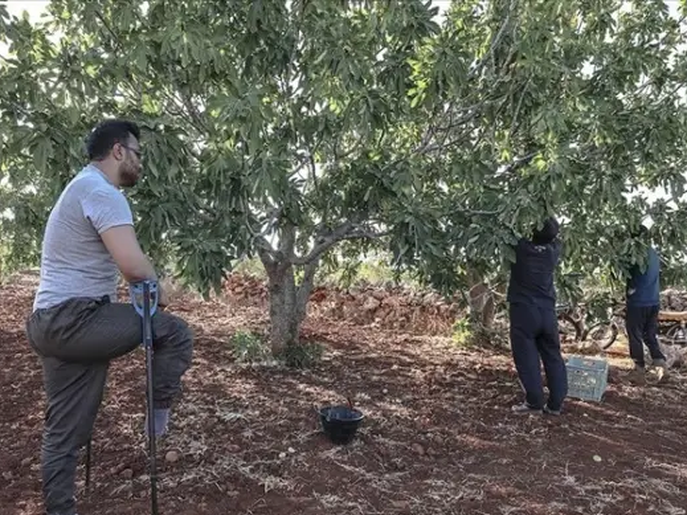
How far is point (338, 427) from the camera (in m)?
3.432
